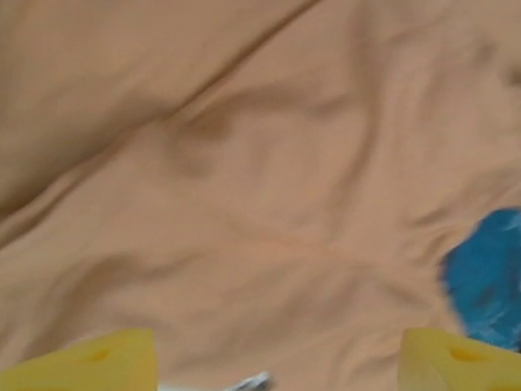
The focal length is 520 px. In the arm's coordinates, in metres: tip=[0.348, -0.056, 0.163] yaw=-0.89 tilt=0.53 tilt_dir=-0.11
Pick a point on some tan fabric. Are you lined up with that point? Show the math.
Tan fabric: at (279, 61)
Where the gripper would land: (147, 213)
Error right in the picture ~ 0.061 m
Error up in the picture ~ 0.066 m
Picture right, in the arm's axes = (cos(yaw), sin(yaw)) = (cos(-0.89), sin(-0.89)) = (0.629, -0.777)
Picture up, in the arm's axes = (-sin(yaw), cos(yaw)) = (0.777, 0.629)
Move = error right * picture right + error up * picture up = 0.061 * (0.629, -0.777) + 0.066 * (0.777, 0.629) = (0.090, -0.006) m
Goal = tip + move = (0.348, -0.056) + (0.090, -0.006) = (0.438, -0.062) m
Length of the move = sqrt(0.090**2 + (-0.006)**2) = 0.090 m
Lined up (within 0.02 m)? 0.090 >= 0.02, so no
